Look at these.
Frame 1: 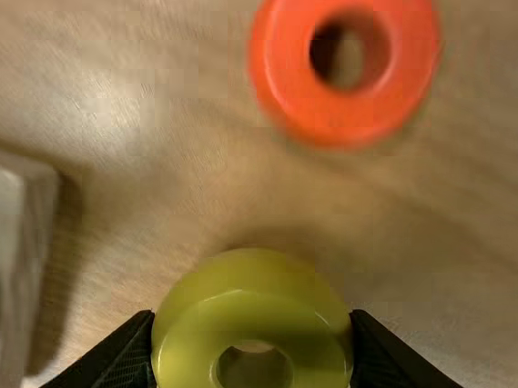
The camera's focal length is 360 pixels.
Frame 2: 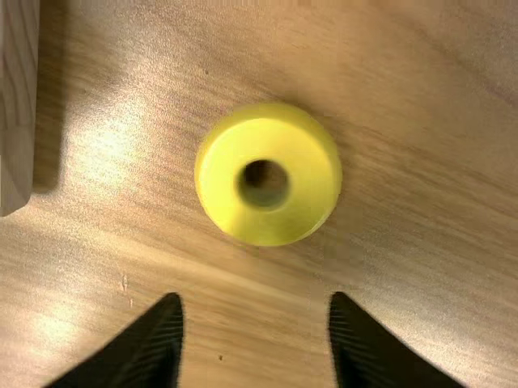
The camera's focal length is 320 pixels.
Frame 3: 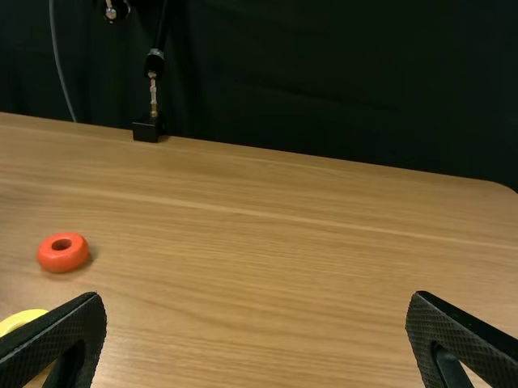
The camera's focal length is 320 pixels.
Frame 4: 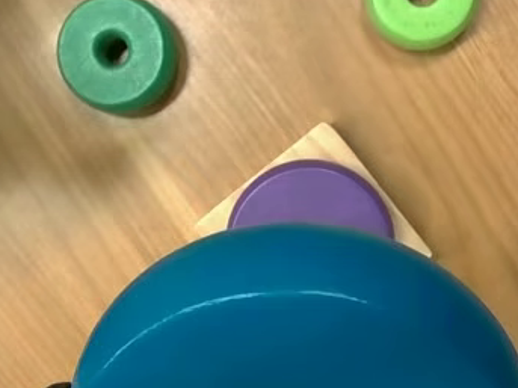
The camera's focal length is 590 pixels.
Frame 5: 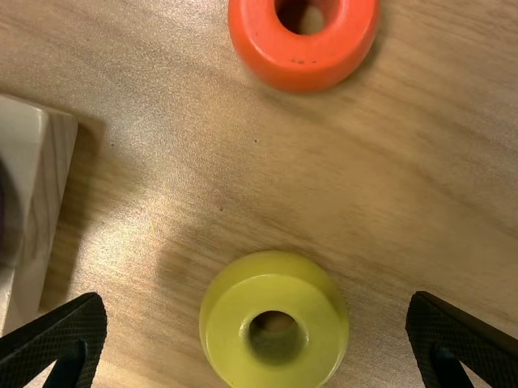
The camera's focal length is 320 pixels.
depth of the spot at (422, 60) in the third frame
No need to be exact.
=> It's roughly 24 in from the lens.
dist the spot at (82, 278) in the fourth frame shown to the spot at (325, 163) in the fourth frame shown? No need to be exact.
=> Close to 6 in.
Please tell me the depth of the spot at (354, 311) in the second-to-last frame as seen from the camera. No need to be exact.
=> It's about 3 in away.
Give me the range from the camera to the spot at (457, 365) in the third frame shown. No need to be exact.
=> I'd estimate 3 in.
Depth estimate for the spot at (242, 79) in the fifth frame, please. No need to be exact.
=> 4 in, roughly.
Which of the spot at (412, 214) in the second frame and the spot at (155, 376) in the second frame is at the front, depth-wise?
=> The spot at (155, 376) in the second frame, by the look of it.
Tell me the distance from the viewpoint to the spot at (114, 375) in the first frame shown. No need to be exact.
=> Around 3 in.
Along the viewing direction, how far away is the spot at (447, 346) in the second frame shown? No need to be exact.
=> It's 6 in away.
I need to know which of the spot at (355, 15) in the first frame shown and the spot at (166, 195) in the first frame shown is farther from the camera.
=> The spot at (166, 195) in the first frame shown, it's more distant.
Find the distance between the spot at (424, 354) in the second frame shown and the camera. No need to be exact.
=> It's about 6 in away.
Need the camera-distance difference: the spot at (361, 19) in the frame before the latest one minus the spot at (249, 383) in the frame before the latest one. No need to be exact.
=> The gap is 9 in.
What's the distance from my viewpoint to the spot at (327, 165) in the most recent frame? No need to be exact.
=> I'd say 4 in.
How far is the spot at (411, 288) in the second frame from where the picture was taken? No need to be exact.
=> The camera is 5 in from the spot at (411, 288) in the second frame.
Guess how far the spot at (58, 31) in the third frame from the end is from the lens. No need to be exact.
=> I'd estimate 25 in.
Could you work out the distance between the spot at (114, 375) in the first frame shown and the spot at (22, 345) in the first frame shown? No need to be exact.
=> About 2 in, straight-line.
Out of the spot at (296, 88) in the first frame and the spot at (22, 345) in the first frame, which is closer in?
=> The spot at (296, 88) in the first frame sits closer.
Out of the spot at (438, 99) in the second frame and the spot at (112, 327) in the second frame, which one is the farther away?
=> The spot at (112, 327) in the second frame, by depth.
